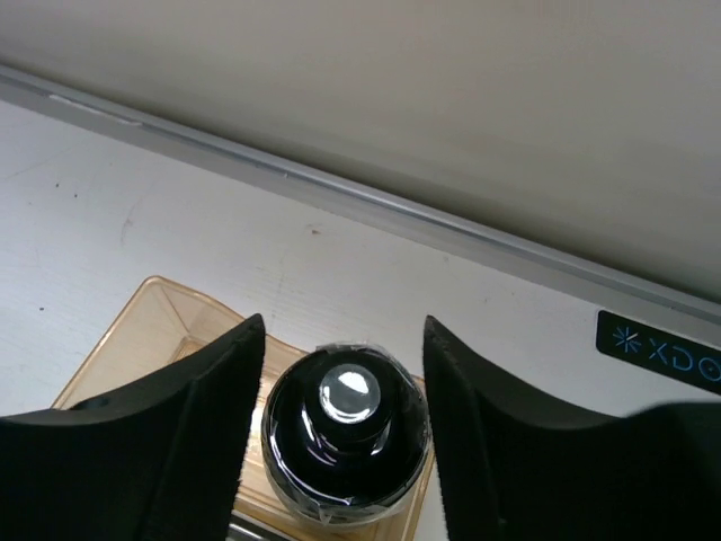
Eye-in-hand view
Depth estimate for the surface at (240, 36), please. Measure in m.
0.301

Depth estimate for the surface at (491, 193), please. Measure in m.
0.340

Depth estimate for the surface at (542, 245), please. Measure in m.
0.350

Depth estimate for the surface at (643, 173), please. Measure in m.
0.283

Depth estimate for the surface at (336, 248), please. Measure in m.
0.317

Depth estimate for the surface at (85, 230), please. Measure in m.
0.308

